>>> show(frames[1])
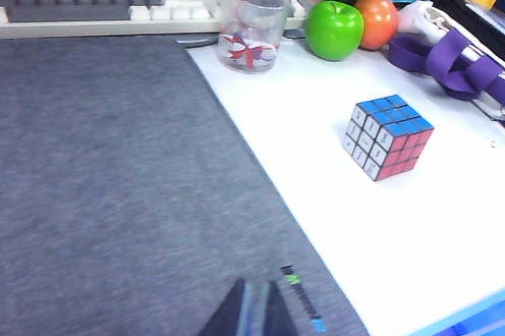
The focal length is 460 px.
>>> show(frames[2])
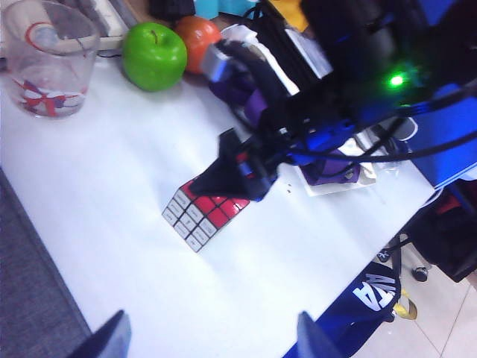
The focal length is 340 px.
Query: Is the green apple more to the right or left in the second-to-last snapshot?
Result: right
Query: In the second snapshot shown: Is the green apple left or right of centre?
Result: left
